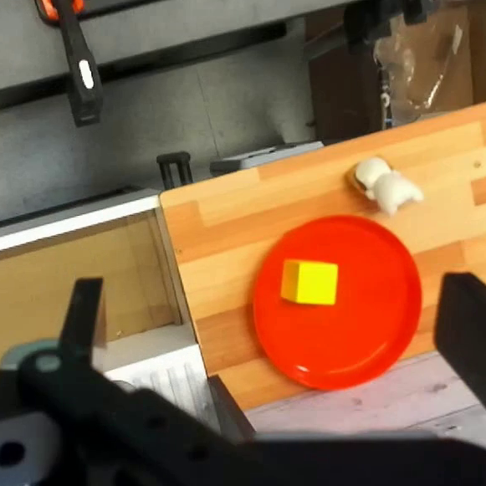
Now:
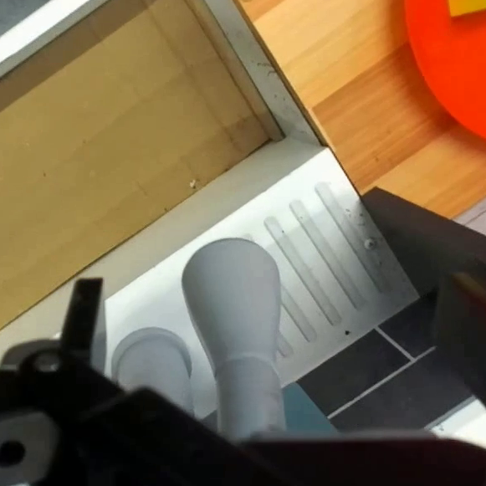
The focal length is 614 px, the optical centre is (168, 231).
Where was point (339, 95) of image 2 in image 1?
[211, 318]
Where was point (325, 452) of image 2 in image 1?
on the gripper
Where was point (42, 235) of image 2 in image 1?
[17, 334]
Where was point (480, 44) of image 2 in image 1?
[288, 318]
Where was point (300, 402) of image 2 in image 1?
hidden
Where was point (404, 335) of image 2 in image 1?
hidden
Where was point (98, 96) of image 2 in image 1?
[82, 264]
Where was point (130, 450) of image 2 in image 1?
on the gripper
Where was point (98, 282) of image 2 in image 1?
on the gripper
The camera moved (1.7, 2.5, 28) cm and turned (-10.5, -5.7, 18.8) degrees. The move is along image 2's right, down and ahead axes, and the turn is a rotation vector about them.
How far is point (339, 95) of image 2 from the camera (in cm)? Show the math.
Match in image 1: (211, 318)
Lens distortion: small
Corrected for the turn = (211, 318) rotated by (10.5, 5.7, -18.8) degrees = (279, 179)
Disparity in y = 179 - 95 = 84 px
Pixels from centre = 179 - 231 = -52 px
Depth = (focal length × move down - pixels from centre × move ahead) / disparity = (614 × 2.5 - (-52) × 28) / 84 = (1535 - (-1456)) / 84 = 2991 / 84 = 35.6 cm
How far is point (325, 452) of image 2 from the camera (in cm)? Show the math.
Match in image 1: it moves with the camera, so can't triangulate
Depth by eye ≈ 9.5 cm
